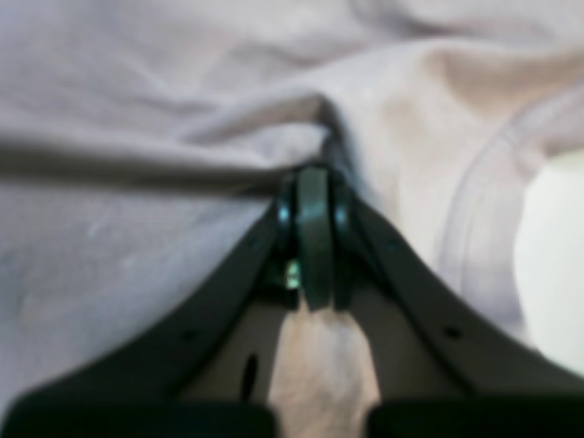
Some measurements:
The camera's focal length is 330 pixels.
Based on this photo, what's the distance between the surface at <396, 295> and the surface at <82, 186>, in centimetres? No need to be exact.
10 centimetres
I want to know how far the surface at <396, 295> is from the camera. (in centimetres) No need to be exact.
7 centimetres
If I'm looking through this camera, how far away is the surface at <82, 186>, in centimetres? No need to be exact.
11 centimetres
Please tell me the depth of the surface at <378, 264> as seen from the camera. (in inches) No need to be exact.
3 inches
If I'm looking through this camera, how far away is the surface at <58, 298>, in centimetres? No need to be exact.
11 centimetres
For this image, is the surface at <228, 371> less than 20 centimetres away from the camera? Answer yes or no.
Yes
